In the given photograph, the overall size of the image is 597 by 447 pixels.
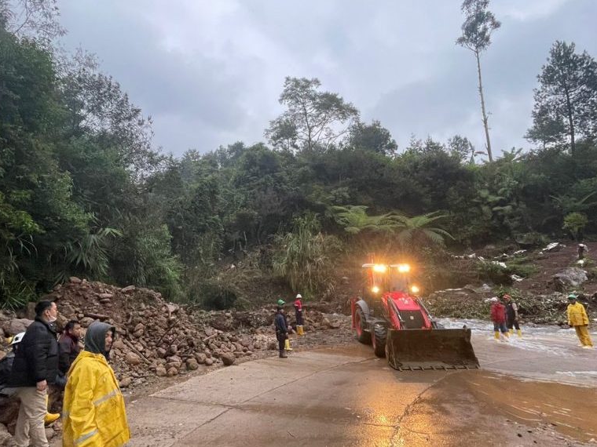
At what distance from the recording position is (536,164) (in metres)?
28.4

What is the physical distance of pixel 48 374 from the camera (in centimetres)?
409

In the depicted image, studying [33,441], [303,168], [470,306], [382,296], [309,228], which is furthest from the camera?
[303,168]

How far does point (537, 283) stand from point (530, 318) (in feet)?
12.3

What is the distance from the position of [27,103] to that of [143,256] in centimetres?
574

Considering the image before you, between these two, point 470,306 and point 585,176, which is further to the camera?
point 585,176

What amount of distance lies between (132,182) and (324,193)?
13352 mm

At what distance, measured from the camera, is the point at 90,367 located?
3.30 metres

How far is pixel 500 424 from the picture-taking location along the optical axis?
481cm

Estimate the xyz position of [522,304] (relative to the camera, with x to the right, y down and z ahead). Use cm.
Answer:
(837, 304, 1544)

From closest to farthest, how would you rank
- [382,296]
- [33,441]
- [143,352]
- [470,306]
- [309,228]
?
[33,441], [143,352], [382,296], [470,306], [309,228]

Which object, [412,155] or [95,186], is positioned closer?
[95,186]

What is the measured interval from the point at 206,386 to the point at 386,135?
32785 mm

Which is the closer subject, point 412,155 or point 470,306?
point 470,306

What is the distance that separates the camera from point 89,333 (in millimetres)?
3440

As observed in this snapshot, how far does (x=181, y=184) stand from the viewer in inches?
708

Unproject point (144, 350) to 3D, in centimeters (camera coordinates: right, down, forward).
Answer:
(-320, 264, 835)

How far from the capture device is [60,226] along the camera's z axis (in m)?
9.77

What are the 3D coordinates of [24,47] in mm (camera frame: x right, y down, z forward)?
(-6109, -3932, 8868)

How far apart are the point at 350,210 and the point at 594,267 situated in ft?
38.5

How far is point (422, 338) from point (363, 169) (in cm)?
2101

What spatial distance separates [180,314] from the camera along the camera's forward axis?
10568mm

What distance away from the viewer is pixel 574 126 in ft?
98.8
